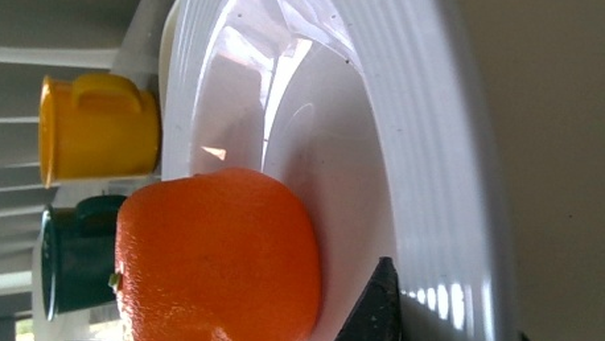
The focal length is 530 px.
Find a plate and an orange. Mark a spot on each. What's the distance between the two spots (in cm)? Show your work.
Plate: at (324, 75), depth ≈ 16.0 cm
Orange: at (218, 287), depth ≈ 14.1 cm
Gap across the image ≈ 6.5 cm
Depth gap = 16.0 − 14.1 = 1.9 cm
Straight-line distance = √(gap across the image² + depth gap²) = √(6.5² + 1.9²) = 6.8 cm
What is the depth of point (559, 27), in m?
0.11
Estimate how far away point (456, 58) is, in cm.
6.4
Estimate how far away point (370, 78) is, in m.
0.09
